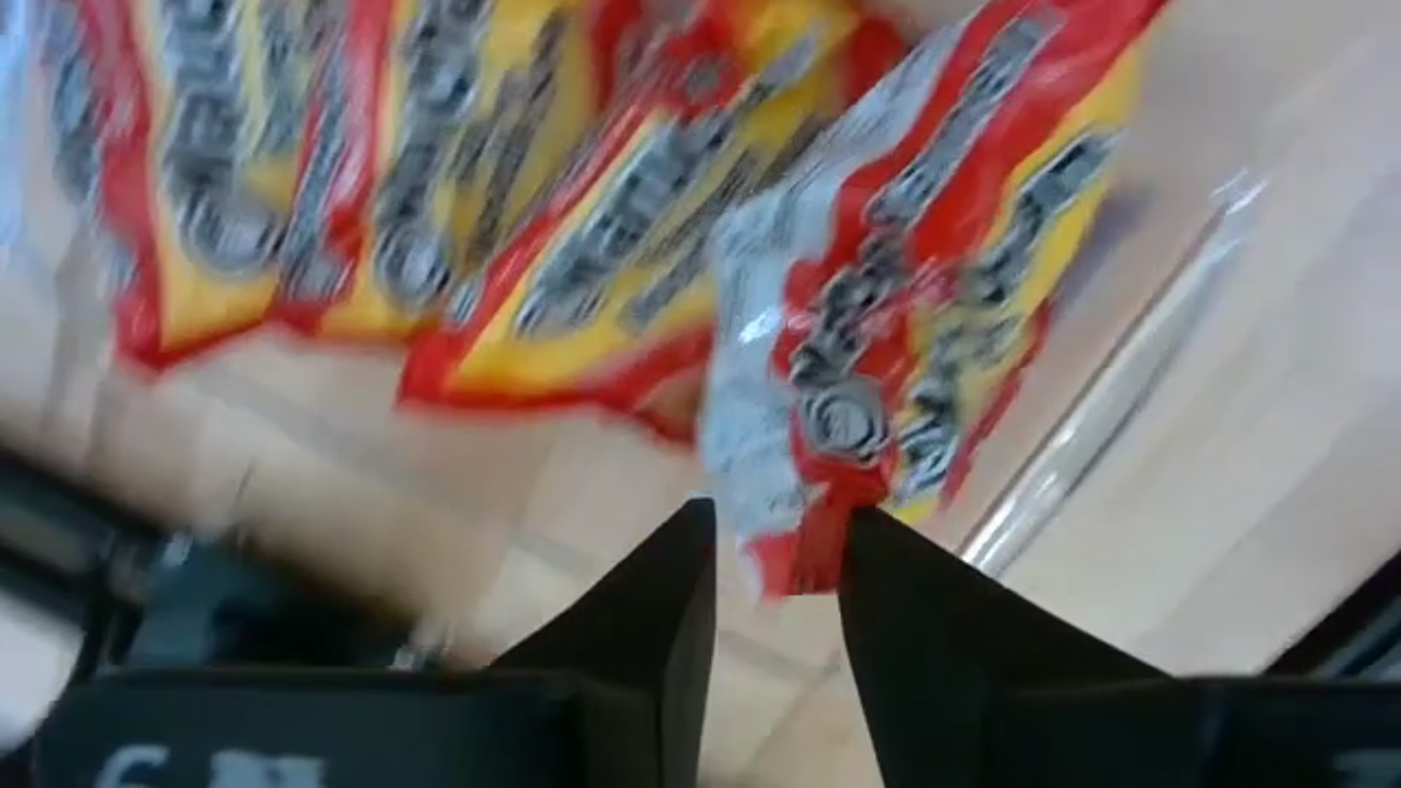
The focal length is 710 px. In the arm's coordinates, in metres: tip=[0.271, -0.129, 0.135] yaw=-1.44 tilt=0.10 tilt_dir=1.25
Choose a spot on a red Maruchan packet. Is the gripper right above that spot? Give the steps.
Red Maruchan packet: pixel (576, 327)
Spot straight below the gripper: (774, 329)
Offset right in the picture ≈ -0.048 m
Offset up in the picture ≈ 0.017 m
Picture right, in the arm's axes = (cos(yaw), sin(yaw)) = (cos(-1.44), sin(-1.44)) = (0.130, -0.991)
Picture up, in the arm's axes = (-sin(yaw), cos(yaw)) = (0.991, 0.130)
Move = offset right * picture right + offset up * picture up = -0.048 * (0.130, -0.991) + 0.017 * (0.991, 0.130) = (0.011, 0.050) m
Goal = tip + move = (0.271, -0.129) + (0.011, 0.050) = (0.282, -0.079) m
Distance to move = sqrt(0.011^2 + 0.050^2) = 0.051 m
Lined up (within 0.02 m)? 0.051 >= 0.02, so no
